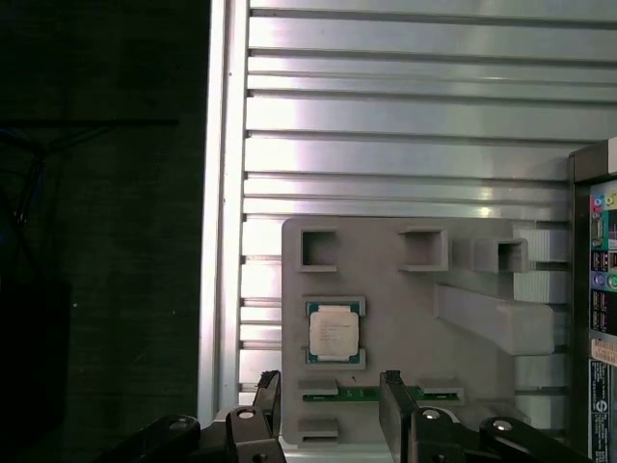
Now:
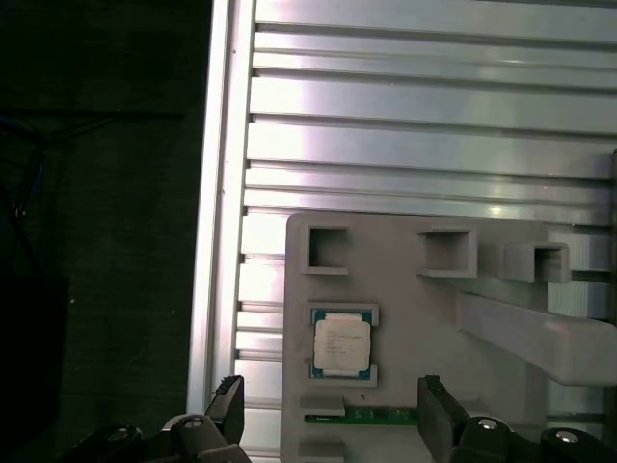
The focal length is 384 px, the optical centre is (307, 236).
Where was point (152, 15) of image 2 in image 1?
[144, 24]
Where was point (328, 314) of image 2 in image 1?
[320, 307]
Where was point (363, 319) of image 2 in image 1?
[352, 310]
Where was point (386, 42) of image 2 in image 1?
[365, 63]
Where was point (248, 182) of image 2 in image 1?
[246, 192]
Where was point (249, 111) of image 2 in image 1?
[245, 128]
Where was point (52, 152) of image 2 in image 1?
[50, 161]
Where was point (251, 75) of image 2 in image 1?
[246, 96]
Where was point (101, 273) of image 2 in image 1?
[102, 277]
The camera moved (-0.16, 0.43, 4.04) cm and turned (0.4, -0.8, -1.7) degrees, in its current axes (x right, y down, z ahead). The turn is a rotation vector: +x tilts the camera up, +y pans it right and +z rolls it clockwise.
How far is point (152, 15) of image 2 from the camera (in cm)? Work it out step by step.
Match in image 1: (144, 24)
Lens distortion: small
Without the rotation = (144, 24) rotated by (-0.4, 0.8, 1.7) degrees = (157, 24)
Disparity in y = 24 - 15 = 9 px, too small to triangulate
Depth by eye ≈ 117.9 cm
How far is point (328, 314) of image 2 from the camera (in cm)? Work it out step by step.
Match in image 1: (320, 307)
Lens distortion: small
Without the rotation = (320, 307) rotated by (-0.4, 0.8, 1.7) degrees = (323, 310)
Disparity in x = 323 - 328 = -5 px, too small to triangulate
Depth by eye ≈ 29.8 cm
